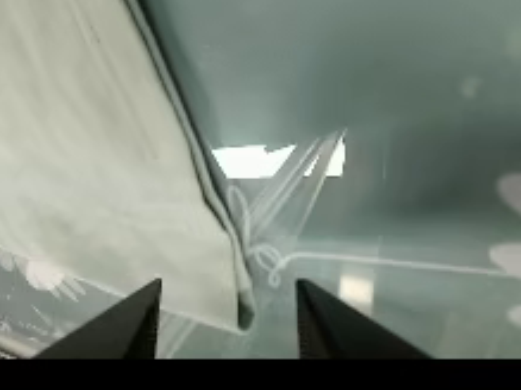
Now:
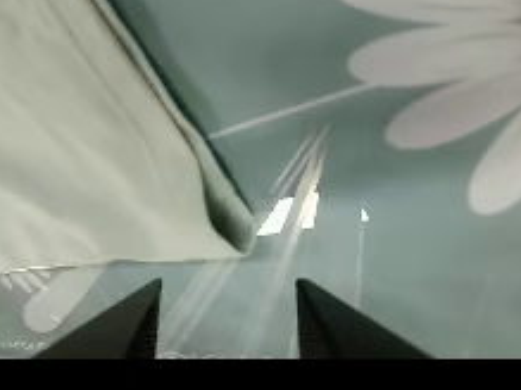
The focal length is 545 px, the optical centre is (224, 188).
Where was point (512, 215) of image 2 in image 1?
out of view
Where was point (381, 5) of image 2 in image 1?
out of view
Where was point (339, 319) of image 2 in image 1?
on the gripper
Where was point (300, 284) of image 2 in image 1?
on the gripper
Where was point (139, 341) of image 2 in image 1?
on the gripper
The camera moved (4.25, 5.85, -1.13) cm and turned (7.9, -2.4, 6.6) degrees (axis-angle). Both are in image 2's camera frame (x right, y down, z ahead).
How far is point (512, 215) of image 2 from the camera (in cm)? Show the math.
Match in image 1: out of view, so can't triangulate
Estimated depth: about 15.2 cm
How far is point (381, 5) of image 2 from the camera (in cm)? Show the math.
Match in image 1: out of view, so can't triangulate
Estimated depth: about 13.5 cm
